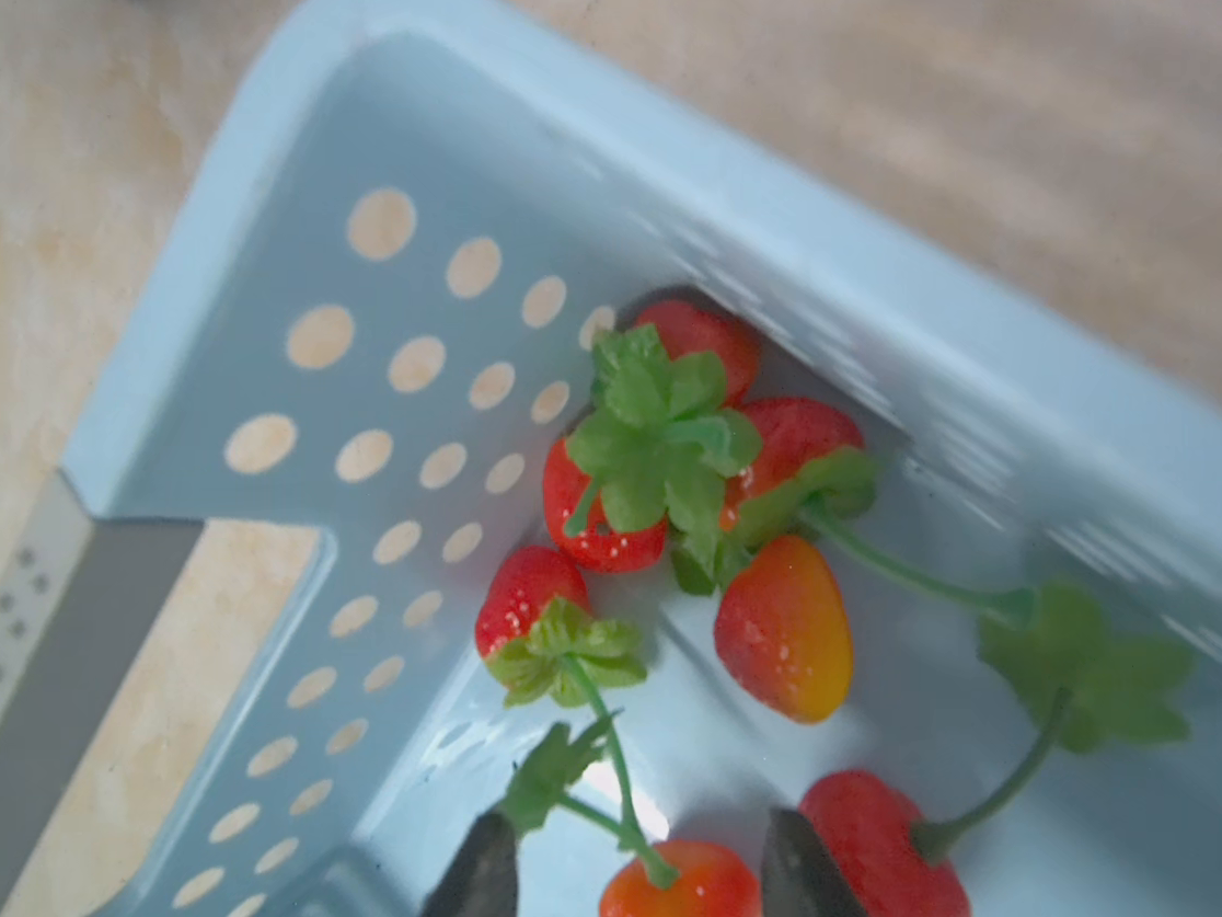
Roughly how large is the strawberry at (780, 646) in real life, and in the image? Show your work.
True size ≈ 2.0 cm
Opposite edges: (742, 685), (839, 589)
Size in pixels = sqrt((839 - 742)^2 + (685 - 589)^2) = 136 px
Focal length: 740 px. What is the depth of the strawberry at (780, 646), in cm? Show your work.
Depth = focal length * true size / size in pixels = 740 * 2.0 / 136 = 10.9 cm
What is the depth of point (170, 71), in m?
0.222
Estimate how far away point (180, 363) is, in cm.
7.6
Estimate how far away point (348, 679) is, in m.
0.128
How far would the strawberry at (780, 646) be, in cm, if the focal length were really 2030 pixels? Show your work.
Depth = focal length * true size / size in pixels = 2030 * 2.0 / 136 = 29.9 cm
